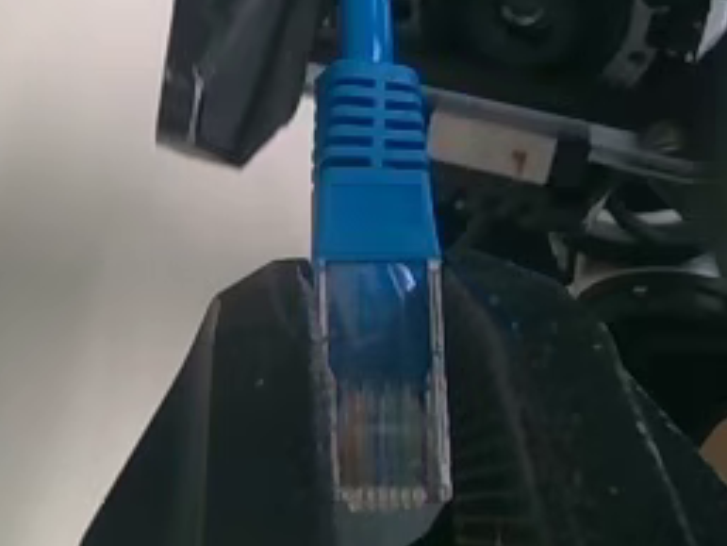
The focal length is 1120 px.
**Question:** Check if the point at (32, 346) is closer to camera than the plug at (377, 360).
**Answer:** No.

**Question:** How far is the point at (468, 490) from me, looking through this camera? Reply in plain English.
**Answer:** In this image, the depth of the point at (468, 490) is roughly 0.086 m.

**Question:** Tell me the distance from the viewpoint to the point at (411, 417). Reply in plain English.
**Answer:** From where the picture was taken, the point at (411, 417) is about 0.092 m away.

